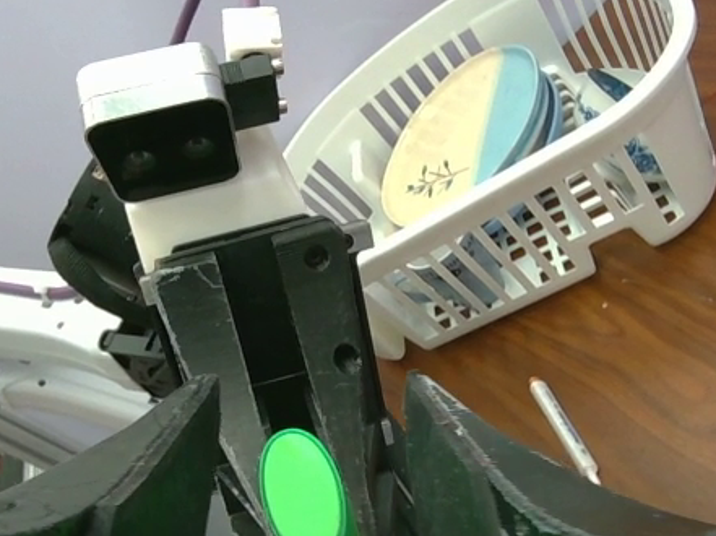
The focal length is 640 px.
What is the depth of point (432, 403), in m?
0.121
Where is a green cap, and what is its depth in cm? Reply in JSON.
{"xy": [299, 479], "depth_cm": 12.0}
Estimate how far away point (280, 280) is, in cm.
21.2
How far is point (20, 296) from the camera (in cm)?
40.1
